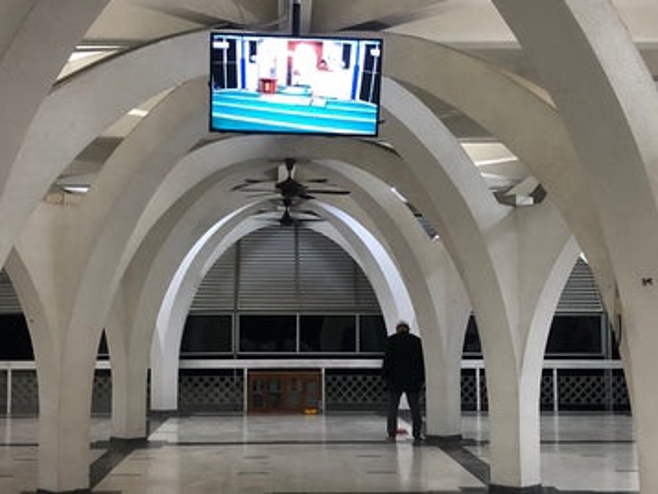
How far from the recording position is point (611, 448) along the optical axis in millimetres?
13101

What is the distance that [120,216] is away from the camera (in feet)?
31.5

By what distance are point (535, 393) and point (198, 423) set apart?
315 inches

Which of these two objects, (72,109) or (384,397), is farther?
(384,397)

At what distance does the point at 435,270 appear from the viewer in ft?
48.3

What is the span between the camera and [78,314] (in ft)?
31.2

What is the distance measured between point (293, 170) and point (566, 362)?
7439 mm

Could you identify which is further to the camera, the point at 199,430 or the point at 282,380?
the point at 282,380

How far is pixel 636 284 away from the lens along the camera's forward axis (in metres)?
5.71

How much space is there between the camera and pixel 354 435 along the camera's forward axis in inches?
579

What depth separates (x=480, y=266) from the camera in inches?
403

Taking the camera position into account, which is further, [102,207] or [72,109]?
[102,207]

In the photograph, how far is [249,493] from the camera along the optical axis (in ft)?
31.0

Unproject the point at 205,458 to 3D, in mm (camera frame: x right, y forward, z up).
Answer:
(-1444, 12079, -2467)

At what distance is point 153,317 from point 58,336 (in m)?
5.41

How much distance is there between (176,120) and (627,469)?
20.0ft

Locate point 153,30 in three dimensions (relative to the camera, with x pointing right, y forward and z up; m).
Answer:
(-1.30, 7.66, 1.61)

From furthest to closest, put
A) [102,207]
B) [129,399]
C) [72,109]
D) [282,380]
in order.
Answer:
[282,380] → [129,399] → [102,207] → [72,109]

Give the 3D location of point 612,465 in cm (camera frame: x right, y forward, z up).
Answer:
(313, 1146, -241)

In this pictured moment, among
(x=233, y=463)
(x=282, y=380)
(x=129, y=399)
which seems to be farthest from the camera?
(x=282, y=380)

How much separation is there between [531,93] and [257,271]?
14.2 meters

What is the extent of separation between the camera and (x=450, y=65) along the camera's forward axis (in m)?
7.98

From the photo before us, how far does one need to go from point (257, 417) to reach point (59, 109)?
11.6m
